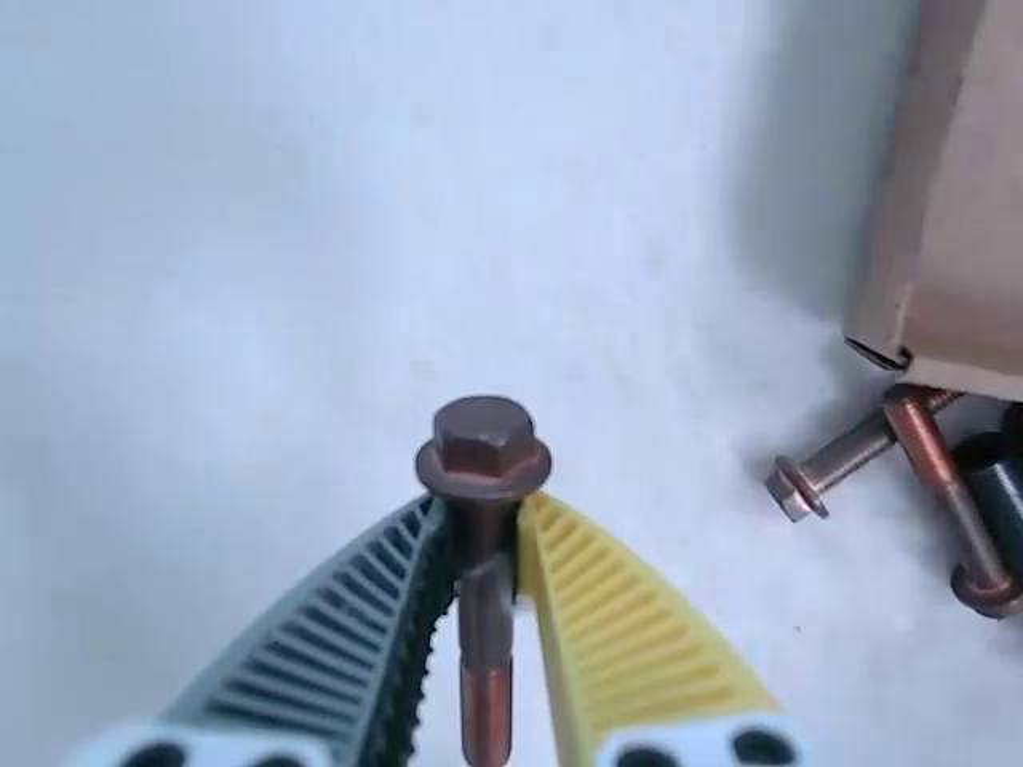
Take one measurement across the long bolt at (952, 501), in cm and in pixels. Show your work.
Real size ~ 6.4 cm
Endpoints: (895, 387), (996, 590)
Size in pixels = sqrt((996 - 895)**2 + (590 - 387)**2) = 227 px
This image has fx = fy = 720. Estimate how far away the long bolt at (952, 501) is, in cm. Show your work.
Distance from the camera = focal length * real size / size in pixels = 720 * 6.4 / 227 = 20.3 cm
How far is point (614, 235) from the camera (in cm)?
18.8
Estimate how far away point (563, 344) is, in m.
0.195
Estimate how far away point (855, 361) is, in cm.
19.9
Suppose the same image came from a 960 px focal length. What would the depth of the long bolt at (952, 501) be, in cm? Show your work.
Distance from the camera = focal length * real size / size in pixels = 960 * 6.4 / 227 = 27.1 cm
